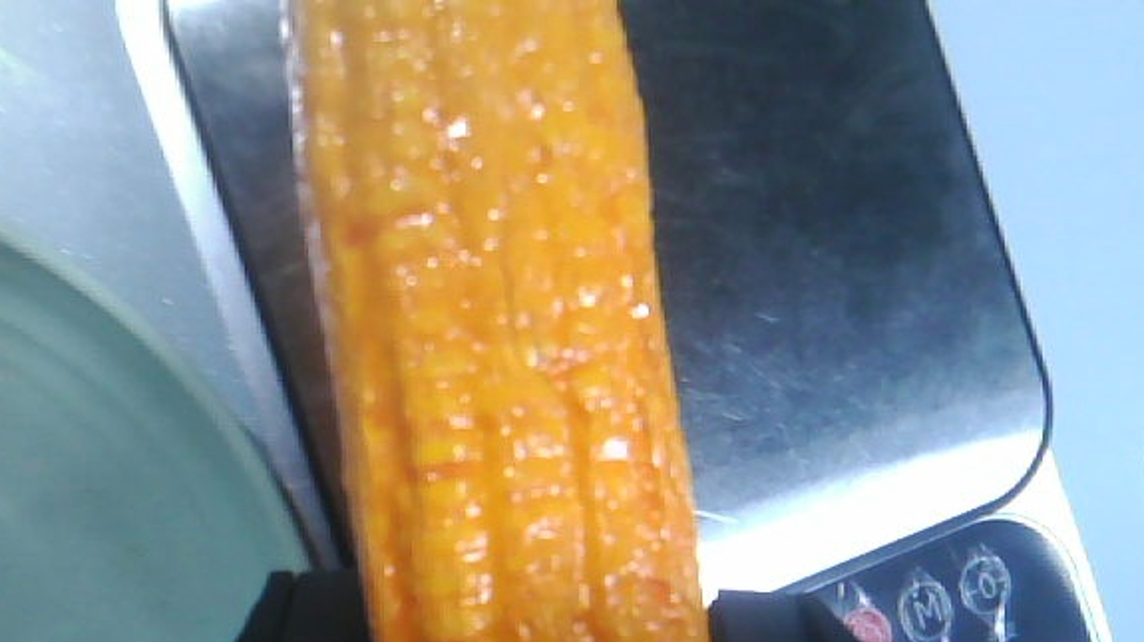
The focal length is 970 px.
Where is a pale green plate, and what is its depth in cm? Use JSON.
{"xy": [102, 525], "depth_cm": 17.6}
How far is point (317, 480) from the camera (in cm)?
15.9
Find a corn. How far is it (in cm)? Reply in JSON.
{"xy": [474, 128], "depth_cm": 9.6}
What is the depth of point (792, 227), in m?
0.179
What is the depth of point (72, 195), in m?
0.187
